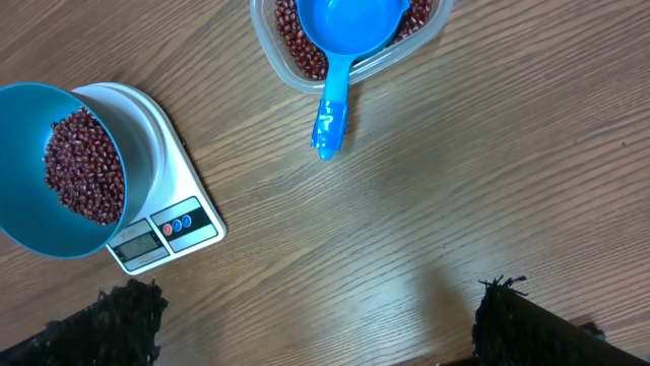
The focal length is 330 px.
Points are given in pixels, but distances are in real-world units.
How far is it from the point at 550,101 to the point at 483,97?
0.210ft

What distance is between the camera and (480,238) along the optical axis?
36.2cm

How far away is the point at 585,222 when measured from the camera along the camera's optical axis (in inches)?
13.48

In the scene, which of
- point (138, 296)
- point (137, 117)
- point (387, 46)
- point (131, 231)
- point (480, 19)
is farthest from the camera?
point (131, 231)

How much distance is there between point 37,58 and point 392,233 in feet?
1.539

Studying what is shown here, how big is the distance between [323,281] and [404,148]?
18.4 cm

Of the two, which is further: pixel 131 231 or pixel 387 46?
pixel 131 231

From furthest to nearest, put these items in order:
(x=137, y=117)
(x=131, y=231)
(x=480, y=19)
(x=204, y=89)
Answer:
(x=131, y=231), (x=204, y=89), (x=137, y=117), (x=480, y=19)

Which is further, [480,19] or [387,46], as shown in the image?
[480,19]

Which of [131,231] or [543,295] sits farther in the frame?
[131,231]

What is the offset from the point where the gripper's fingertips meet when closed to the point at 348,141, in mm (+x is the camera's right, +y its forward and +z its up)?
(29, 266, 78)

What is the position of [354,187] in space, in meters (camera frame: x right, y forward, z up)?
(0.037, 0.370, -0.007)

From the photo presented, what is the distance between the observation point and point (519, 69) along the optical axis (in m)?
0.322

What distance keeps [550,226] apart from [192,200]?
0.395m

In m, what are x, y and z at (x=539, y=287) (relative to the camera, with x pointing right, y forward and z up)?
(0.242, 0.363, -0.118)

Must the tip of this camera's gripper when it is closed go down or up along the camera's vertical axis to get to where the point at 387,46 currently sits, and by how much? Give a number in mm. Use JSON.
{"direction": "up", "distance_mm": 148}

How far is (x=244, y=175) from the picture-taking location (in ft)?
1.264

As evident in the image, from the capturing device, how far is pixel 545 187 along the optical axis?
0.341m

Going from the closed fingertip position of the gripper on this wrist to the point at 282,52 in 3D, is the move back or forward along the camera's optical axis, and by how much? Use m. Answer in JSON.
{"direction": "forward", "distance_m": 0.199}

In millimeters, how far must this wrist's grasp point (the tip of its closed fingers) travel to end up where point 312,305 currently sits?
336

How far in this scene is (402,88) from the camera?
0.341 metres

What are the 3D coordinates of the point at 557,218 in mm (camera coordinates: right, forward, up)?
(249, 346, -39)

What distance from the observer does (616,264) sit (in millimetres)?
347

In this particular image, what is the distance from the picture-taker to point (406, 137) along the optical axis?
0.351 metres

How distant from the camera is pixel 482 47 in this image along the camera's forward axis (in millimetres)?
322

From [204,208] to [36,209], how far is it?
0.574 ft

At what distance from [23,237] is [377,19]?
1.320 feet
